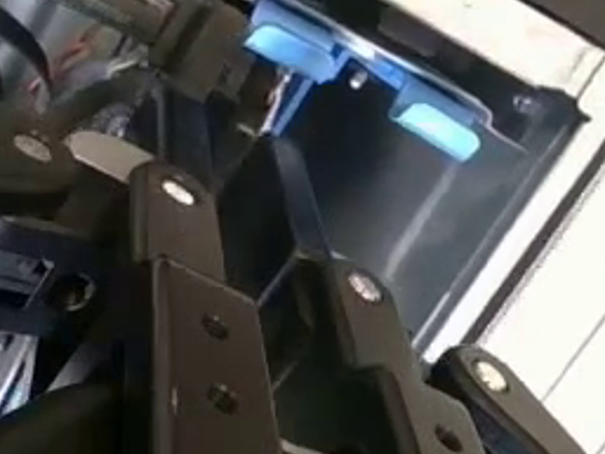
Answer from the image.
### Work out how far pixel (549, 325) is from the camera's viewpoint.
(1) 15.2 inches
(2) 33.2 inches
1

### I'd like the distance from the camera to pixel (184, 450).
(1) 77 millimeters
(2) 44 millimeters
1

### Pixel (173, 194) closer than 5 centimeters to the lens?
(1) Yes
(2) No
2

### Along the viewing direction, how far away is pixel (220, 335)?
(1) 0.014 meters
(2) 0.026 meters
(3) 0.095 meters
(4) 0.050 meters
3

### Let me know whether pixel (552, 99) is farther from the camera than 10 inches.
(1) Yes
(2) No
2

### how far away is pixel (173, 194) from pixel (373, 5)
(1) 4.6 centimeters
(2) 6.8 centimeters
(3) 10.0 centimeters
2

